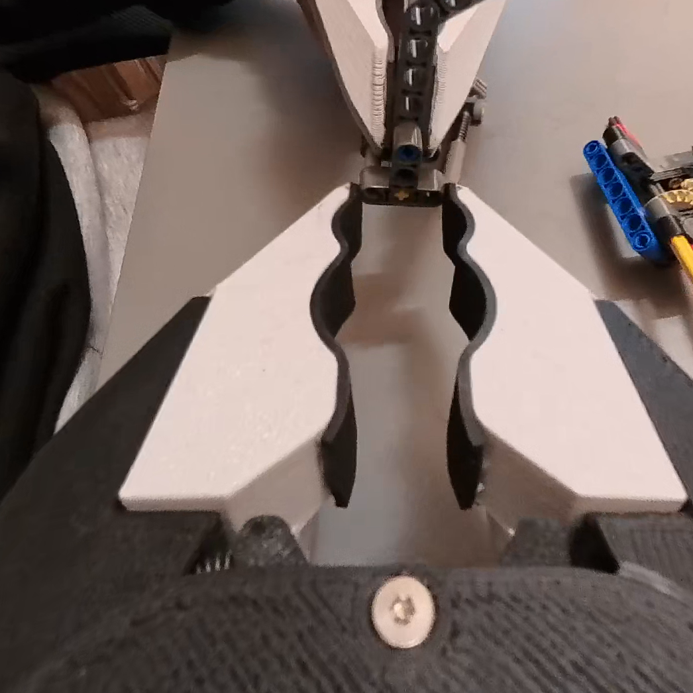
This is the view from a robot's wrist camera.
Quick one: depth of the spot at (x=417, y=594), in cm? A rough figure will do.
About 6 cm from the camera.

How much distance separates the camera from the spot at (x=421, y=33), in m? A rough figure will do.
It's 0.10 m away.

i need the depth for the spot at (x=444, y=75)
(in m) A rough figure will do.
About 0.12 m.

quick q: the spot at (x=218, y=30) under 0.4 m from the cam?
Yes.

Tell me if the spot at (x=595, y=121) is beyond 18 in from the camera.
No.

